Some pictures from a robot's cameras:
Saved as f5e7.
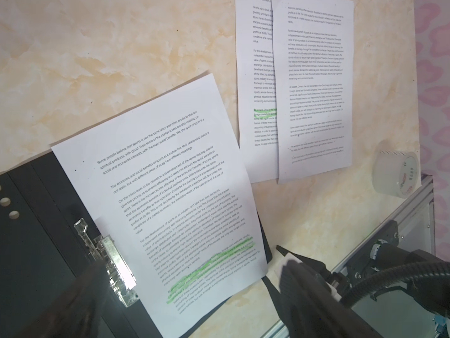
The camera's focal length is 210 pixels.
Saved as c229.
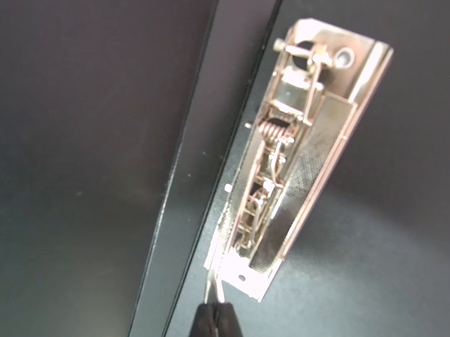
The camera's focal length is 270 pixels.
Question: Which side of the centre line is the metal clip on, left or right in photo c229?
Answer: right

